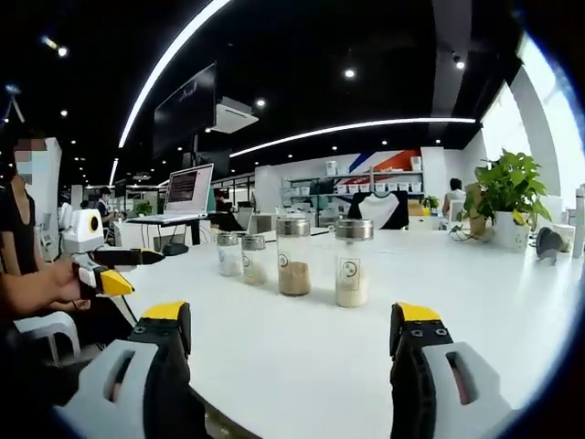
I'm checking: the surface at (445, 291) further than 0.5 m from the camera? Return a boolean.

false

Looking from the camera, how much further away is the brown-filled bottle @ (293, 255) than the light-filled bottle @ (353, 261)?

0.05 m

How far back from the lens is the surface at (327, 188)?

3.98 m

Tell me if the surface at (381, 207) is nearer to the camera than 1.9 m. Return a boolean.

true

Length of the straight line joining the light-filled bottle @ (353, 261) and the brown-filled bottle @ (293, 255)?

0.09 m

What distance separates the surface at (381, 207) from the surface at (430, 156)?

4.37 m

